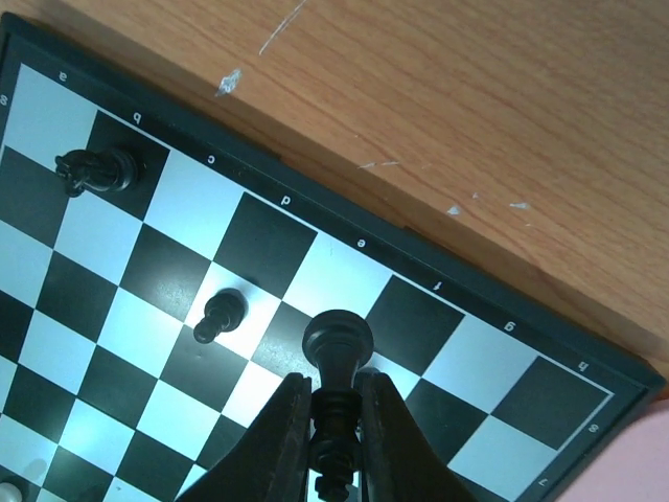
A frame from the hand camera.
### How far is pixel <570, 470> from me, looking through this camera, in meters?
0.164 m

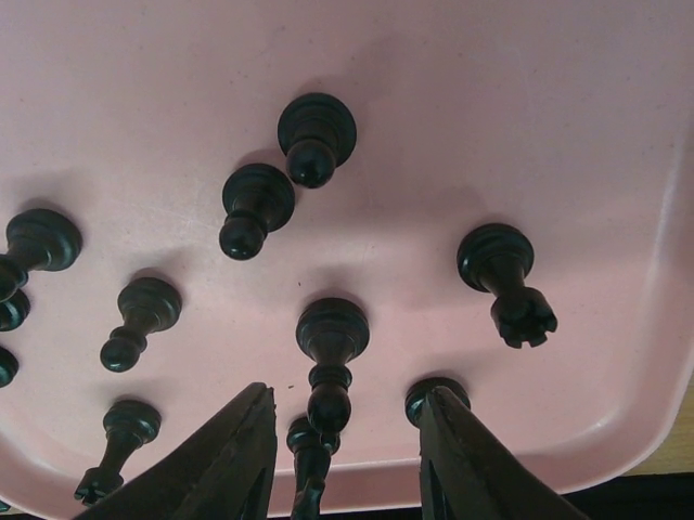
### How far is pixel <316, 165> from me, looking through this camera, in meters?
0.070 m

